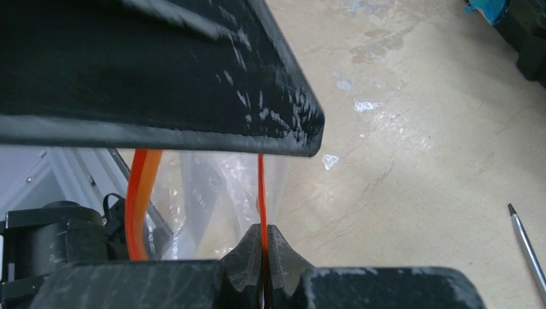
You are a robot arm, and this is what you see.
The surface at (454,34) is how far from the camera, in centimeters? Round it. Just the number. 32
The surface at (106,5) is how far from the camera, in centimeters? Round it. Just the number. 5
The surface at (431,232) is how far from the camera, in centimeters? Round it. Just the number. 27
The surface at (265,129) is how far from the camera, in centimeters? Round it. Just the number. 8
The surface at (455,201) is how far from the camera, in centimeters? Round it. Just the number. 27
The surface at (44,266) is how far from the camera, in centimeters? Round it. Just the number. 22
